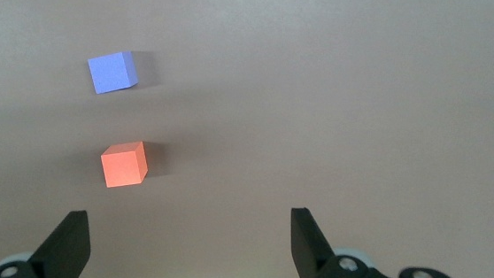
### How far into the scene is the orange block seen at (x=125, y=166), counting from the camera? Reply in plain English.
60.6 cm from the camera.

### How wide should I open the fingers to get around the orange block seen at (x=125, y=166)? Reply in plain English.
Somewhere near 7.6 cm.

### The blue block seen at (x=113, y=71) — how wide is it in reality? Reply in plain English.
Around 7.2 cm across.

